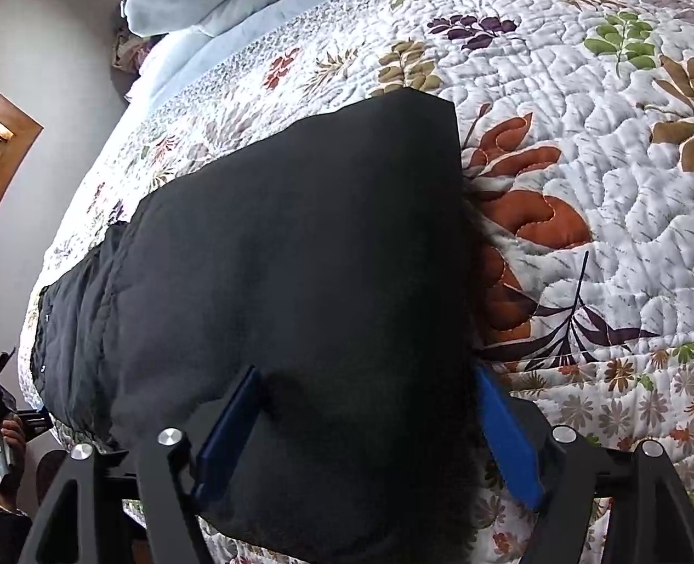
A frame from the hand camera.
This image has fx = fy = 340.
[request] how far away is pixel (523,75) from the camera in this shot
Roughly is fine. Answer in a sentence.
[reply] The camera is 158 millimetres from pixel (523,75).
[request] What depth does the camera see pixel (333,188) at? Roughly is fine. Answer in a sentence.
[reply] It's about 127 millimetres away.
[request] I'd like the distance from the camera to pixel (340,497). Roughly is fine. Tell me briefly.
[reply] 90 millimetres, roughly.
[request] Verify: pixel (343,72) has smaller depth from the camera than pixel (93,255).
[reply] Yes
[request] From this vantage point, how far off is pixel (195,338)? Roughly is fine. Tell me briefly.
[reply] 138 millimetres.
